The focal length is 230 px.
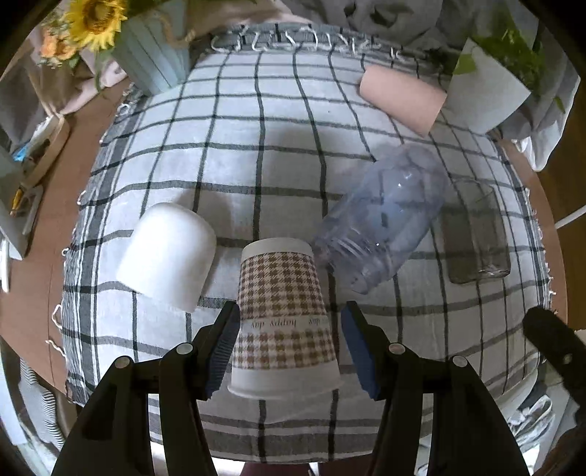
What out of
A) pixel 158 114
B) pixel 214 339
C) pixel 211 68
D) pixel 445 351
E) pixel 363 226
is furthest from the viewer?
pixel 211 68

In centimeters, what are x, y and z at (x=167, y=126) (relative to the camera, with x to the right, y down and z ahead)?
(-15.8, -15.9, 22.8)

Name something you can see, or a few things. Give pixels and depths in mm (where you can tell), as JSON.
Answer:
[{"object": "checked cloth", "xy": [256, 154], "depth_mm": 214}, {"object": "clear bottle", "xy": [381, 227]}, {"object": "paper cup", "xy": [284, 322], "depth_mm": 112}, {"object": "white cup", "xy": [169, 253], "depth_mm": 125}]

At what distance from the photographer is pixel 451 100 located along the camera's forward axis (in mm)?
263

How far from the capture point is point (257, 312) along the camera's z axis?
0.393 feet

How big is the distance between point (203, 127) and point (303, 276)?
0.708 ft

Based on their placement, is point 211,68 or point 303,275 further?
point 211,68

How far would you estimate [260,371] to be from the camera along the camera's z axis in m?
0.100

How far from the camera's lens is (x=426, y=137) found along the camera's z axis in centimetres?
23.8

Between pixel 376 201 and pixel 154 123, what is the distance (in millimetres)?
295

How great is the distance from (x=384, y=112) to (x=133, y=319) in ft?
1.246

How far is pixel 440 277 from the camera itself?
0.603 ft

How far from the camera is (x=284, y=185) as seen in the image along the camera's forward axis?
0.671 ft

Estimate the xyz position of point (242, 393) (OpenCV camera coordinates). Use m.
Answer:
(-0.025, 0.077, 0.099)

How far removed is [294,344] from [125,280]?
0.351 ft

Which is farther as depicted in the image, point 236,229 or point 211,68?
point 211,68

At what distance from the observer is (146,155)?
0.698 ft

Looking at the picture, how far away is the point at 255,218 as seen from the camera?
195 mm
